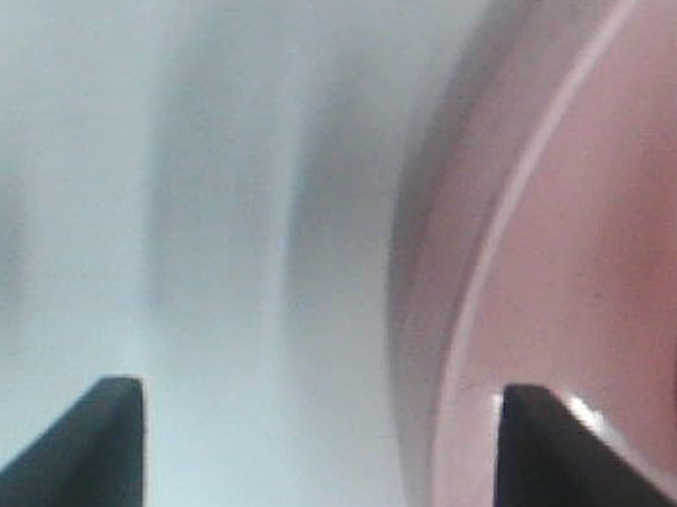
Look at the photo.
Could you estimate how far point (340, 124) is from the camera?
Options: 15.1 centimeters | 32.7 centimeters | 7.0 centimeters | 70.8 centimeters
15.1 centimeters
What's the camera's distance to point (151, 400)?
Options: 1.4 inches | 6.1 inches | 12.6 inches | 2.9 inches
6.1 inches
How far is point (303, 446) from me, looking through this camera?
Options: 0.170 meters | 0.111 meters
0.170 meters
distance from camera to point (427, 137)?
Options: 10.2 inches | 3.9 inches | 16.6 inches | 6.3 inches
6.3 inches
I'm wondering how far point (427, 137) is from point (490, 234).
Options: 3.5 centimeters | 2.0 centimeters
2.0 centimeters
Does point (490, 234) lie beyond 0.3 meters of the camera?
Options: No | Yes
No
